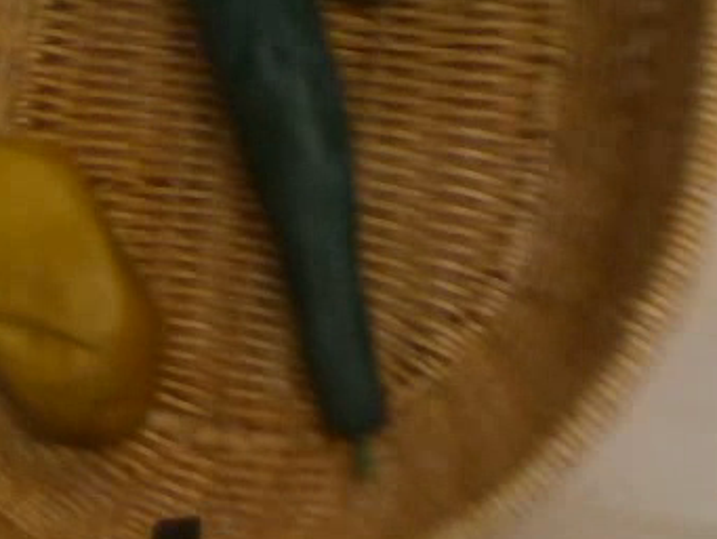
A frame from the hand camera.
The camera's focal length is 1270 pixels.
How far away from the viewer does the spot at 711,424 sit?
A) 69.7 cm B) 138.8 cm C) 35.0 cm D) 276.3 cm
C

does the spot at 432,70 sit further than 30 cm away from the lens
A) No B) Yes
B

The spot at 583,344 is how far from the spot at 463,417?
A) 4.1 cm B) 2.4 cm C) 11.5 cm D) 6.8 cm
A

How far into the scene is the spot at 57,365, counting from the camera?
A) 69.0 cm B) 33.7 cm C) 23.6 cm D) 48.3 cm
B

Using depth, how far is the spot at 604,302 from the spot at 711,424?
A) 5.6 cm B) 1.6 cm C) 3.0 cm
A

